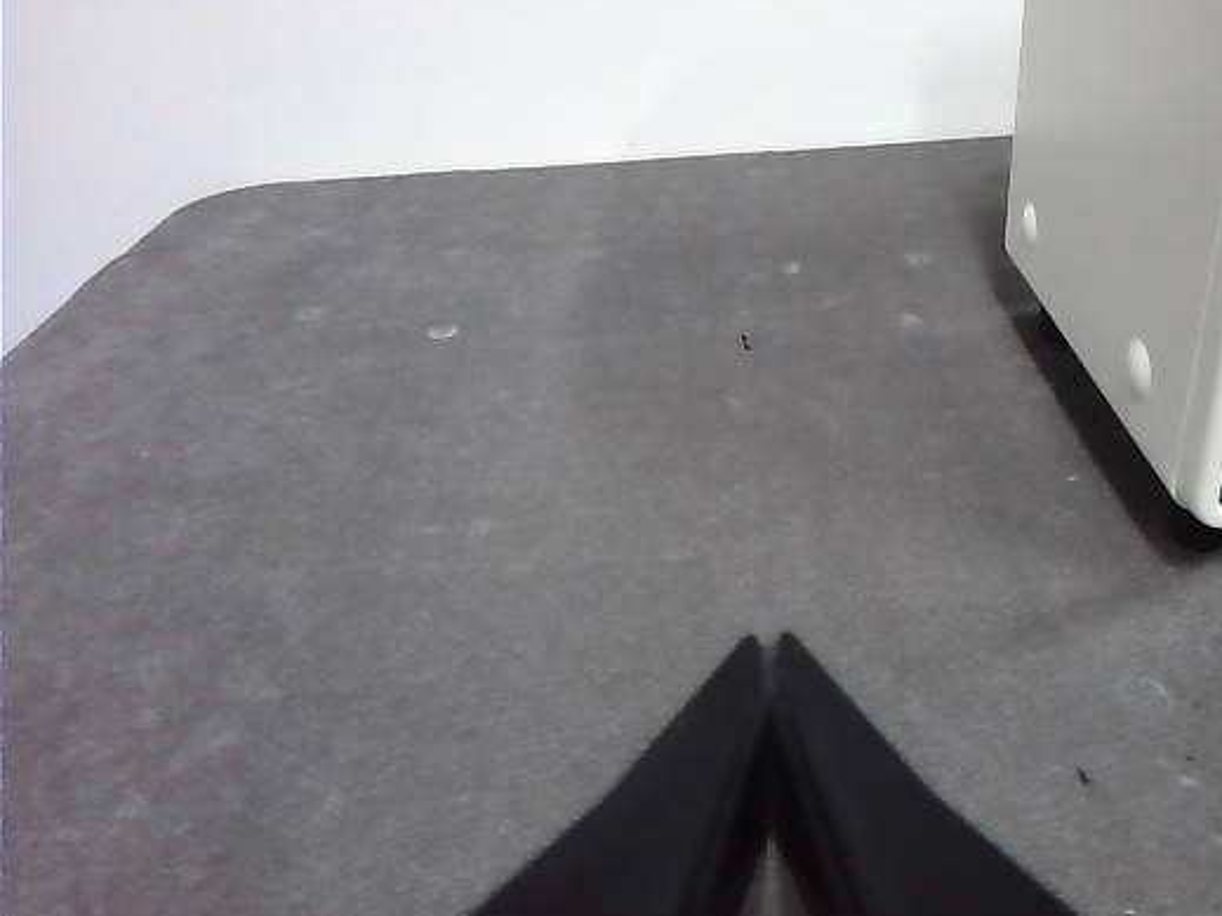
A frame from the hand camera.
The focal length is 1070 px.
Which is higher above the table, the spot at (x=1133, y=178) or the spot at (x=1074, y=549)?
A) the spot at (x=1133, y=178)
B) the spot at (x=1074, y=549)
A)
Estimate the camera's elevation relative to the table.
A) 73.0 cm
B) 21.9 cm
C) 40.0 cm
B)
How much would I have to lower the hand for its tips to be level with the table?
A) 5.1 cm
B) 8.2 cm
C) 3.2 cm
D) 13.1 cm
D)
